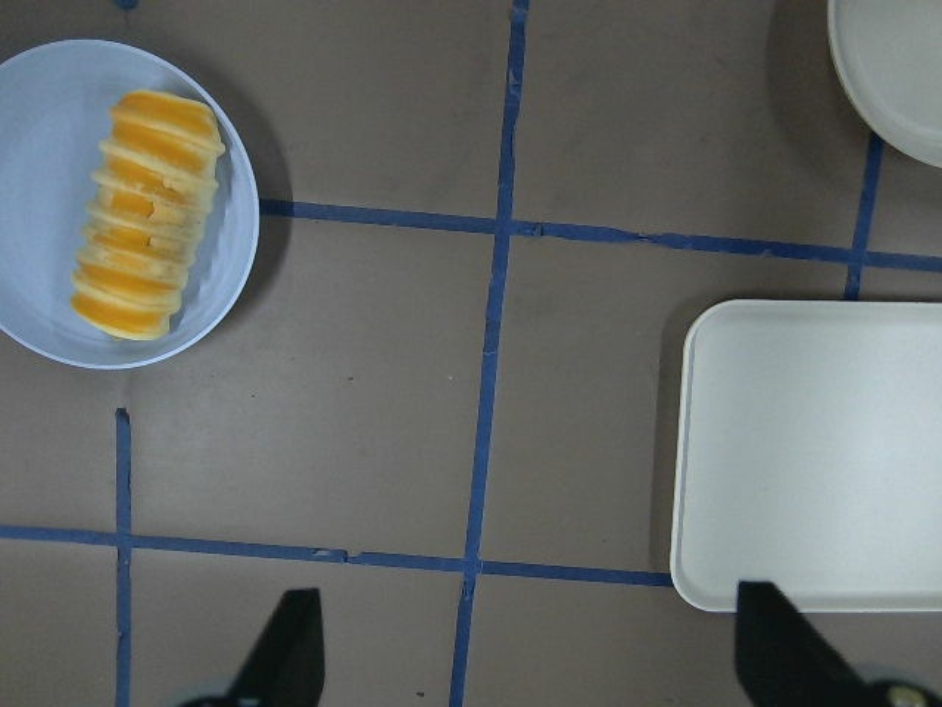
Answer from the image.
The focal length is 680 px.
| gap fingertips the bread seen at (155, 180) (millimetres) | 350 |
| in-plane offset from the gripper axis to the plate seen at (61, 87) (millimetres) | 271 left, then 193 up |
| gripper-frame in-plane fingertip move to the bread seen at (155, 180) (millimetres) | 199 left, then 132 up |
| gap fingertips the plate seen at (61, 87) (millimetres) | 440 |
